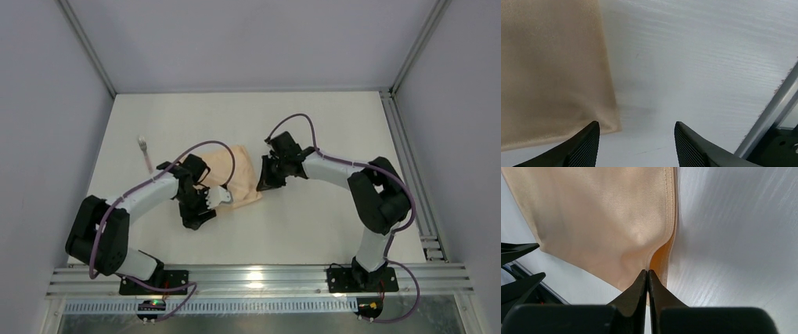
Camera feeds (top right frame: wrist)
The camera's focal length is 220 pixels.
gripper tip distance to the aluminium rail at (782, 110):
0.144 metres
